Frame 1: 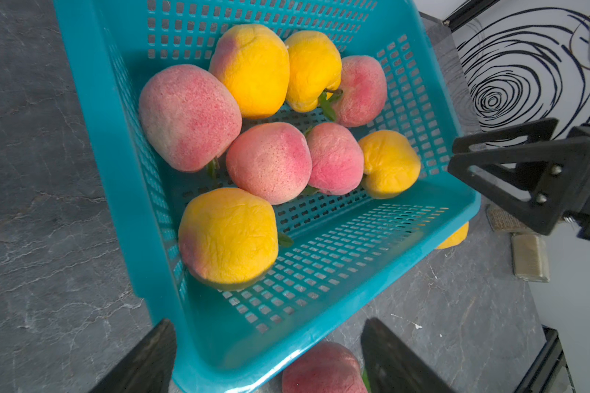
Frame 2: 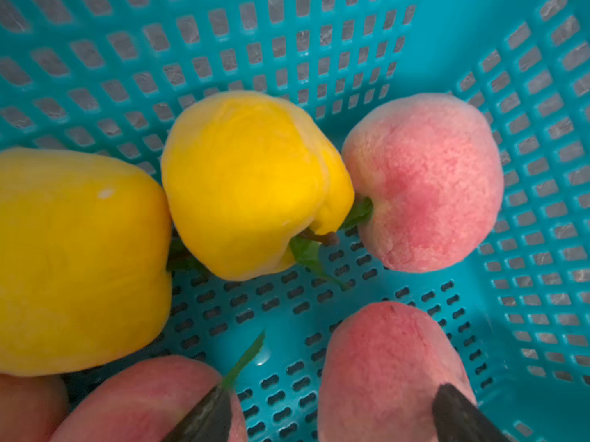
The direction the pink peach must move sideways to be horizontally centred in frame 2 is left.
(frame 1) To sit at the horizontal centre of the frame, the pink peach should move right.
